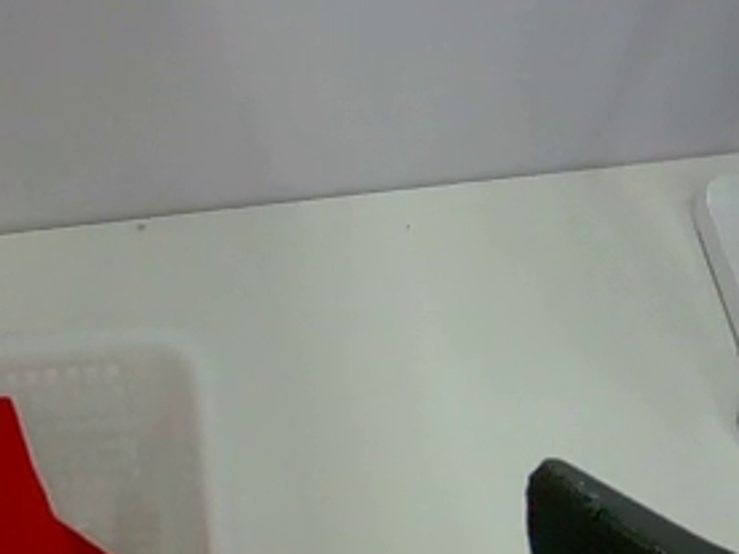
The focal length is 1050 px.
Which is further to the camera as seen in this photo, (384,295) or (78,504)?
(384,295)

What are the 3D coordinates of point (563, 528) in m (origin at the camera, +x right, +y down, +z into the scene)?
(0.025, 0.033, 0.138)

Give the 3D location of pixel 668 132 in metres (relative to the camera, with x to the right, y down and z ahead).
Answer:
(0.198, -0.096, 0.753)

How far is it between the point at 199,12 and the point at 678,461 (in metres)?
0.369

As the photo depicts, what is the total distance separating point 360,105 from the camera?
68.6cm

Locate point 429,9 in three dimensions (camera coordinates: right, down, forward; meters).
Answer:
(0.033, -0.158, 0.645)

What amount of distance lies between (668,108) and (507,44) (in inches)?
5.19

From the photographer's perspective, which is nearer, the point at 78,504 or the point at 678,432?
the point at 78,504

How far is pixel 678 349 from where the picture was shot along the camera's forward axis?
0.649m

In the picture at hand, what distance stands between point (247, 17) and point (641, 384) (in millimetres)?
313

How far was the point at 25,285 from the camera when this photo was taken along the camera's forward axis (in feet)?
2.198

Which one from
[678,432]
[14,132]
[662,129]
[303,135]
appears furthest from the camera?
[662,129]

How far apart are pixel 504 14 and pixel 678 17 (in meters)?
0.110

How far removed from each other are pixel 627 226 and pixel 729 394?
0.143 metres

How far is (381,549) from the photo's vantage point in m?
0.544

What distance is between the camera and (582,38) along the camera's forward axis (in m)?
0.683

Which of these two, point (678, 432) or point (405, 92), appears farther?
point (405, 92)

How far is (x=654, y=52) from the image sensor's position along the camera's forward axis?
701mm

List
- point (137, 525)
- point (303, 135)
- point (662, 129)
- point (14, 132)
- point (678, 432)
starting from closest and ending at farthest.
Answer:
point (137, 525), point (678, 432), point (14, 132), point (303, 135), point (662, 129)

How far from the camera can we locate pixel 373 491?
57.0cm

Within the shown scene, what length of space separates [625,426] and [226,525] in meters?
0.267

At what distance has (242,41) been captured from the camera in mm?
635

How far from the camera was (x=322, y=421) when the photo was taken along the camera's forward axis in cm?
60.1
